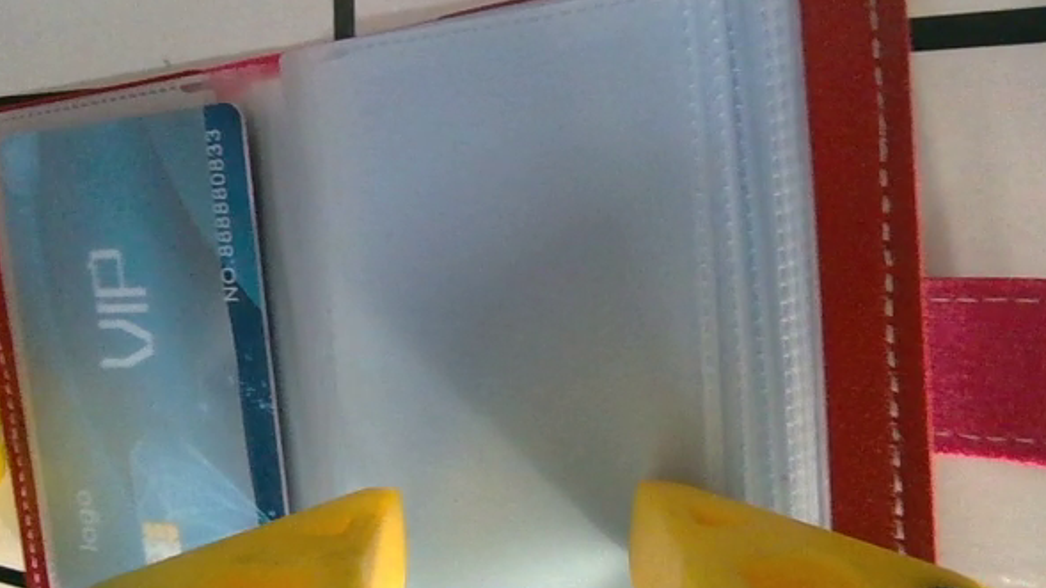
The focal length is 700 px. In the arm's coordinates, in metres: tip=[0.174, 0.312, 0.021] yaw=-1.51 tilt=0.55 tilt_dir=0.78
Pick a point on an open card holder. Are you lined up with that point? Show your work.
Open card holder: at (858, 189)
Where the gripper would land: (523, 519)
Gap right in the image ≈ 0.042 m
Gap up in the image ≈ 0.044 m
Image right, in the arm's axes = (cos(yaw), sin(yaw)) = (cos(-1.51), sin(-1.51)) = (0.061, -0.998)
Image up, in the arm's axes = (-sin(yaw), cos(yaw)) = (0.998, 0.061)
Move = gap right * image right + gap up * image up = 0.042 * (0.061, -0.998) + 0.044 * (0.998, 0.061) = (0.046, -0.039) m
New position = tip + move = (0.174, 0.312) + (0.046, -0.039) = (0.220, 0.273) m
Length of the move = sqrt(0.046^2 + (-0.039)^2) = 0.060 m
Lined up (within 0.02 m)? 0.060 >= 0.02, so no
